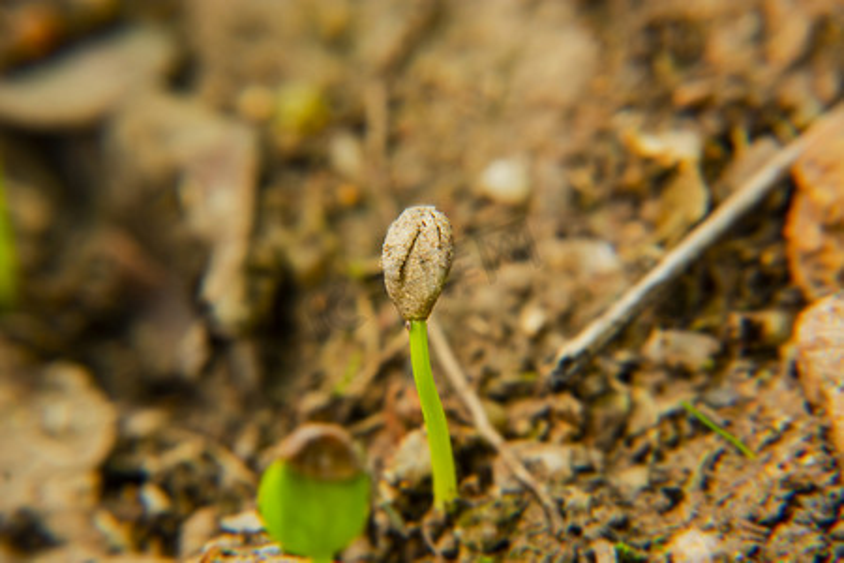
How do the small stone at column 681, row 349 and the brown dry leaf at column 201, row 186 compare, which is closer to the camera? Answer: the small stone
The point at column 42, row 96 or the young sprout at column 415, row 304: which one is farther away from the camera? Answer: the point at column 42, row 96
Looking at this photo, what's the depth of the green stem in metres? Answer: 0.078m
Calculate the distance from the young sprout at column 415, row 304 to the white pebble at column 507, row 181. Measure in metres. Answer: 0.035m
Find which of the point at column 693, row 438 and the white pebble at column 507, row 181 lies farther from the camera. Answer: the white pebble at column 507, row 181
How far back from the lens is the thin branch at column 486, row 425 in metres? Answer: 0.087m
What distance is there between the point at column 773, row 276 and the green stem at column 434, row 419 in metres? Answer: 0.037m
